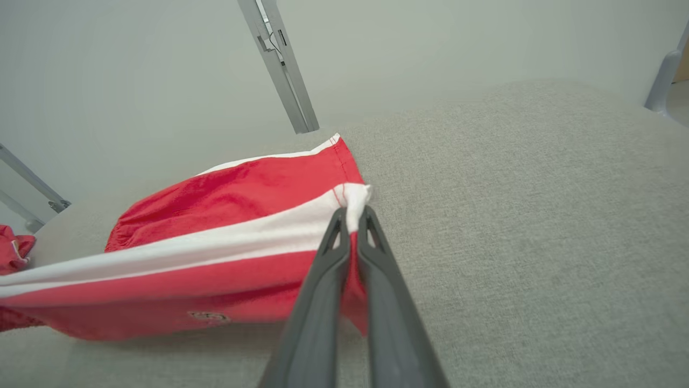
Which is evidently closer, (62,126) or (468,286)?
(468,286)

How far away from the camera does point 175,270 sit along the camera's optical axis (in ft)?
0.420

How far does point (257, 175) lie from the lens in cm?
34.5

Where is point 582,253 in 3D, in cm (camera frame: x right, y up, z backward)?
(17.4, -4.4, -19.1)

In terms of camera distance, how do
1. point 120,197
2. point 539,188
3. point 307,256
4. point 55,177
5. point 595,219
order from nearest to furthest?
point 307,256, point 595,219, point 539,188, point 120,197, point 55,177

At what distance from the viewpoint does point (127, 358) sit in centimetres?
22.6

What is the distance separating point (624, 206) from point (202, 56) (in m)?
0.811

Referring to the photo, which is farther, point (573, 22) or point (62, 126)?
point (62, 126)

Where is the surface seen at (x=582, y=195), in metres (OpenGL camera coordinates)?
(0.205, -0.002, -0.226)

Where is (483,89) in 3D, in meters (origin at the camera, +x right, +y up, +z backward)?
(0.221, 0.167, -0.422)

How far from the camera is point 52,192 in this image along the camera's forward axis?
94.8 cm

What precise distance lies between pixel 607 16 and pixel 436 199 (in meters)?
0.721

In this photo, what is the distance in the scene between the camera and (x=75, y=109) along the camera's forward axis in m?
0.739

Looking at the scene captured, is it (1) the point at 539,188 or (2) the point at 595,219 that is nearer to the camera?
(2) the point at 595,219

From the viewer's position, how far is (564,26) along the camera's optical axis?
0.588 metres

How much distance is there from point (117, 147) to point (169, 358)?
88.5 cm

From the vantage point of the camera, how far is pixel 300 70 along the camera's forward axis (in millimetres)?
674

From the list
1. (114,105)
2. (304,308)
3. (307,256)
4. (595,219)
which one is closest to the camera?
(304,308)

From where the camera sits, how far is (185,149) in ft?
2.701

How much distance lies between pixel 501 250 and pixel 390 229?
9.1cm

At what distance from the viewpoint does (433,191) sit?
0.889 ft

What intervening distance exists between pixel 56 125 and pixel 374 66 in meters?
0.974

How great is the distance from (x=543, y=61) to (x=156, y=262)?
0.851m
